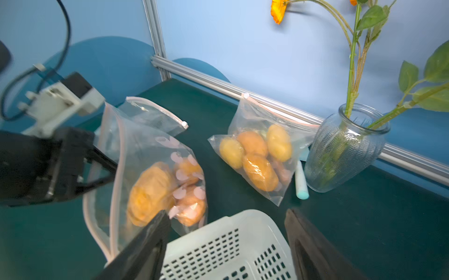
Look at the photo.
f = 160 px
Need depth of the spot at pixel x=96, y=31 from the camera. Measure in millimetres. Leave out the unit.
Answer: 511
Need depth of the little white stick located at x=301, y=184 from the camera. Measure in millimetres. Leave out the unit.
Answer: 370
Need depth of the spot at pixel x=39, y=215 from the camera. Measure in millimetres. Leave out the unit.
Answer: 331
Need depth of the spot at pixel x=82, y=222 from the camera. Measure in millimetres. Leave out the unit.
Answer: 326
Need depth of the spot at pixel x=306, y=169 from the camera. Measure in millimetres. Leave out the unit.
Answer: 384
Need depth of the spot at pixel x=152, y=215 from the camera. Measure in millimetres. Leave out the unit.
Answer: 228
